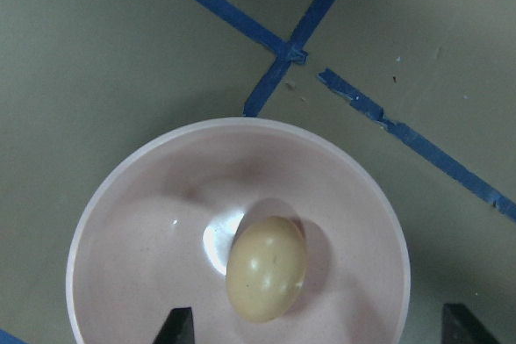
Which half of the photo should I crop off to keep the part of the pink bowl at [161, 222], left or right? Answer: right
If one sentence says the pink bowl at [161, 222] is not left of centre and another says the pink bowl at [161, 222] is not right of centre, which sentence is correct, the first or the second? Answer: the second
